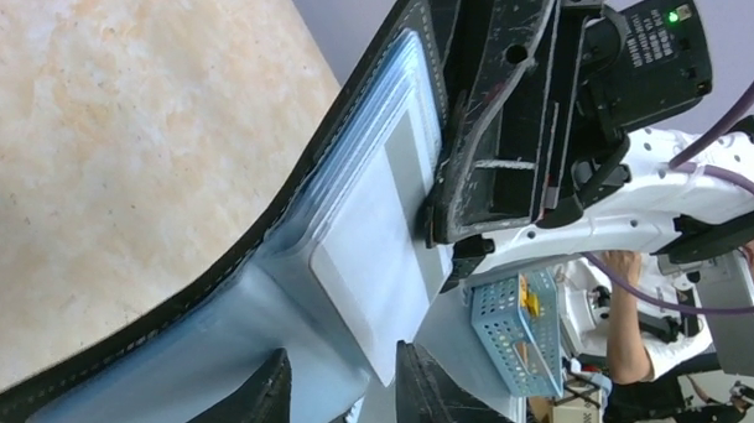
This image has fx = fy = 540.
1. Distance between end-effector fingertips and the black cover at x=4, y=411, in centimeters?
8.9
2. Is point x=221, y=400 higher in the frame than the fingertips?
no
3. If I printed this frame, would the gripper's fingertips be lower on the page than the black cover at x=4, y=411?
no
